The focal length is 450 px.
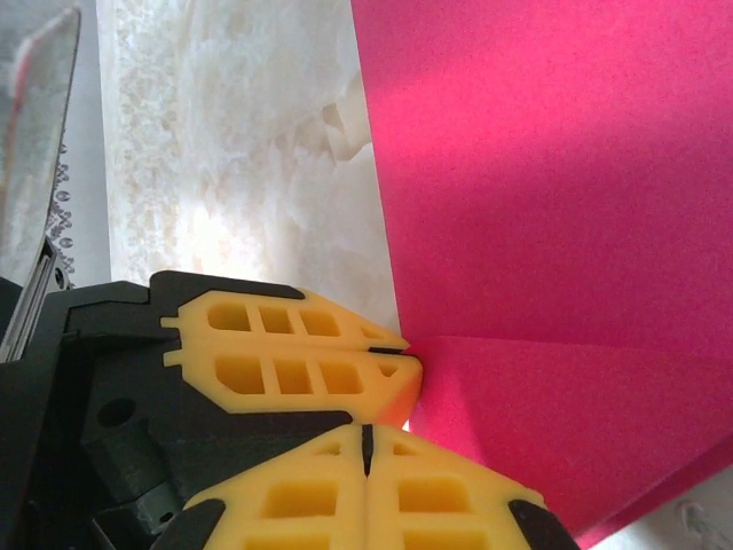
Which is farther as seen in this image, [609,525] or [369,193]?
[369,193]

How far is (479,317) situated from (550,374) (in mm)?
22

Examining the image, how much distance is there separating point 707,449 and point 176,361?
9.5cm

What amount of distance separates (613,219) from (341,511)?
69mm

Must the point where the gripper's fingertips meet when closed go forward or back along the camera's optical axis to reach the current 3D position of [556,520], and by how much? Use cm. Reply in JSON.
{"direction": "back", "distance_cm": 3.5}

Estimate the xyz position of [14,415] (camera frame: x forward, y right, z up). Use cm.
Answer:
(7.3, -5.8, -2.2)

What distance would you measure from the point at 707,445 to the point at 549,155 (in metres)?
0.058

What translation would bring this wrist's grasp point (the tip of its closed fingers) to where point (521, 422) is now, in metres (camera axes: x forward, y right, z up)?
(0.004, 0.033, 0.004)

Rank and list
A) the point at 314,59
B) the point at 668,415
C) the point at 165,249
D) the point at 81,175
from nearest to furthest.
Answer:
1. the point at 668,415
2. the point at 314,59
3. the point at 165,249
4. the point at 81,175

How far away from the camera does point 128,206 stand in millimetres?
448

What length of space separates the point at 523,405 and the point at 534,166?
51 millimetres

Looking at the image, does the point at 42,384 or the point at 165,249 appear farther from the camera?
the point at 165,249

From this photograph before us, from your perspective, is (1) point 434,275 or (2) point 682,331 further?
(1) point 434,275

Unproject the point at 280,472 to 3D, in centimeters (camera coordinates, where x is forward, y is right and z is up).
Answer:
(7.2, -1.4, -3.1)

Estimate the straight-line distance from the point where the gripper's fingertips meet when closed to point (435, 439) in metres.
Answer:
0.032

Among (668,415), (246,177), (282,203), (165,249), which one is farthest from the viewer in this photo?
(165,249)

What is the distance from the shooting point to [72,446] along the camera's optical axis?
79mm

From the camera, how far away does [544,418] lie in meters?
0.093

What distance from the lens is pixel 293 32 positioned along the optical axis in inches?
6.67

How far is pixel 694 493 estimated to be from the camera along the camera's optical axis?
0.075 m

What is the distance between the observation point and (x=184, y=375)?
0.287 feet

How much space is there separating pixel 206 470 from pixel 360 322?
0.058m

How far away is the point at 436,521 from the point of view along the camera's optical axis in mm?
59

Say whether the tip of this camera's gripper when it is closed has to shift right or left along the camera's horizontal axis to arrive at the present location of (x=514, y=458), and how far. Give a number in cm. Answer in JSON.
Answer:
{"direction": "right", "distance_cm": 3.2}

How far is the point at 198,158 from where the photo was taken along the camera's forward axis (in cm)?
26.6

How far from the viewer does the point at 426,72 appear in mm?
117

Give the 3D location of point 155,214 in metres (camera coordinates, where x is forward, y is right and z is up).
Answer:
(0.359, -0.169, 0.052)
